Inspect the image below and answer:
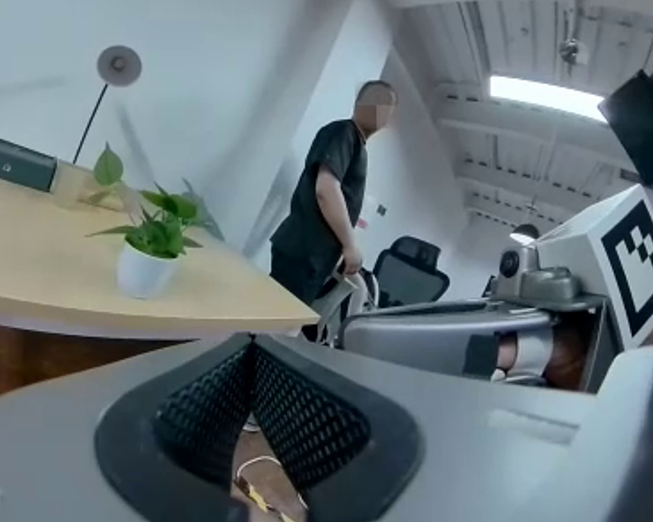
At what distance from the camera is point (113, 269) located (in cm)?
36.9

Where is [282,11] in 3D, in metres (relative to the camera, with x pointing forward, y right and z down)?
(1.166, -0.160, -1.450)

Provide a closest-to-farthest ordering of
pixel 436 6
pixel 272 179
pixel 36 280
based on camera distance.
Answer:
1. pixel 36 280
2. pixel 272 179
3. pixel 436 6

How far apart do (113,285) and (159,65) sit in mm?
1102

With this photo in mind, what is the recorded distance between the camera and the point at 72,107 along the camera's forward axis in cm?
62.7

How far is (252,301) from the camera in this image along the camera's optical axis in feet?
1.959

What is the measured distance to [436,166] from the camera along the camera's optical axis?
4.101m

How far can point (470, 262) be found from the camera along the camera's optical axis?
558.0cm

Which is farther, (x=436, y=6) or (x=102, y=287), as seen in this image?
(x=436, y=6)

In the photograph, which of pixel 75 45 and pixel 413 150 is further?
pixel 413 150

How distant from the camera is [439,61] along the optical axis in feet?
8.819

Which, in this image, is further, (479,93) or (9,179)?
(479,93)

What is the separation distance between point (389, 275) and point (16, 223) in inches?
74.06

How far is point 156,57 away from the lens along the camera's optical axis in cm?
79.7

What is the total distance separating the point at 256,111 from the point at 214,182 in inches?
19.11

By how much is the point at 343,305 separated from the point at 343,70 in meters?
1.376

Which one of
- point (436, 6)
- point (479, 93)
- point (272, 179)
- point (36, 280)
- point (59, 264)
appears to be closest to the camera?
point (36, 280)

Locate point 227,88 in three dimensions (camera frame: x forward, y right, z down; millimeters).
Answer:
(1143, -475, -899)

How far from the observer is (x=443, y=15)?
1884 millimetres

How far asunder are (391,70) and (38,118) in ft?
9.232

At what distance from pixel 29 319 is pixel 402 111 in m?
3.320

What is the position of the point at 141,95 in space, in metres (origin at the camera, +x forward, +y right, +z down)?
(0.831, -0.769, -0.715)

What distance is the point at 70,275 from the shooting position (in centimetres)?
28.4
